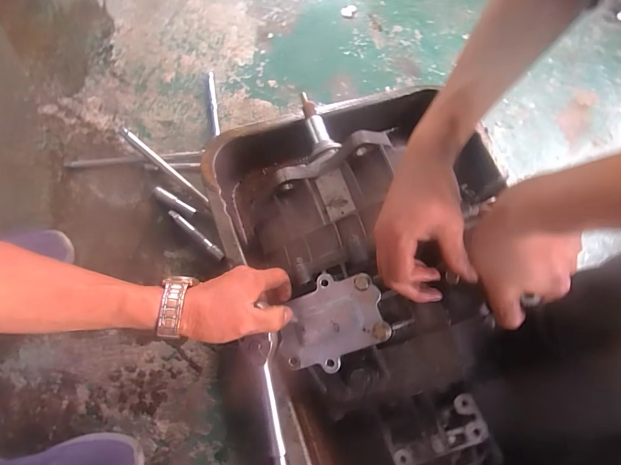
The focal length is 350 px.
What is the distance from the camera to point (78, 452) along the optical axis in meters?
0.43

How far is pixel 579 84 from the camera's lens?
0.75 meters

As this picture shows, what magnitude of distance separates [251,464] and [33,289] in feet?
1.17

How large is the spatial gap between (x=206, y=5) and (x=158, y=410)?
81.8 centimetres

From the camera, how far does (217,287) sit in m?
0.34

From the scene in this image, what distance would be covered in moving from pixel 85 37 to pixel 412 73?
2.176 feet

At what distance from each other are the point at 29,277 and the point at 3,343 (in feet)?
1.03

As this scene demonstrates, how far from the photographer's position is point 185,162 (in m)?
0.61

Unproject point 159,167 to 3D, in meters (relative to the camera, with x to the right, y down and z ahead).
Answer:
(-0.261, -0.111, 0.607)

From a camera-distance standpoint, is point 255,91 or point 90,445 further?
point 255,91

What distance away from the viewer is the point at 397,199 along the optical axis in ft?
0.97

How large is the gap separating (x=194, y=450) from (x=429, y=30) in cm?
89.6

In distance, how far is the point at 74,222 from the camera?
576 millimetres

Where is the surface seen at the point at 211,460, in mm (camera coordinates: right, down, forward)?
(-136, 316, 468)

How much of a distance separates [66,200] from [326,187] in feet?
1.49

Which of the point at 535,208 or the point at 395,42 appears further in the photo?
the point at 395,42

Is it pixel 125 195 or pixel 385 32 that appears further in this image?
pixel 385 32

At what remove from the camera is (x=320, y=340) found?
37.7cm

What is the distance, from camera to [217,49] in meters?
0.72

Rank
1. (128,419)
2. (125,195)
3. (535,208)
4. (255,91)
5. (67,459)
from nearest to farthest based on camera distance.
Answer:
(535,208) < (67,459) < (128,419) < (125,195) < (255,91)

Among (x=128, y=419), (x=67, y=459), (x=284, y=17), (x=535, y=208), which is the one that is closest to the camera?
(x=535, y=208)

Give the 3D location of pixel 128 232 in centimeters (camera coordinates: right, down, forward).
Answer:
(-30.2, 0.0, 58.1)

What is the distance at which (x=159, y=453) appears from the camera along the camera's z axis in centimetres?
46.7
